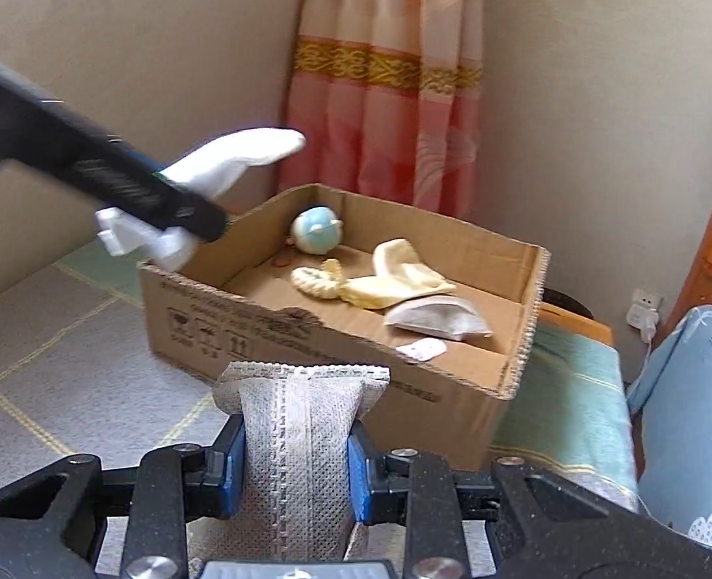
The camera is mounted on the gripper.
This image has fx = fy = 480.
the surface at <310, 466> further from lens than the surface at <667, 261>
Yes or no?
no
the surface at <110, 12> further from lens than the surface at <588, 187>
Yes or no?
no
the surface at <524, 567> further from lens than the surface at <346, 394>
Yes or no?
no
Camera distance of the surface at <227, 50>?
0.639 m
Next, the distance between the surface at <524, 567> and the surface at <588, 187>.
1.206 m
How much distance lies between the surface at <310, 466> and the surface at <227, 50>, point to point?
0.681 m
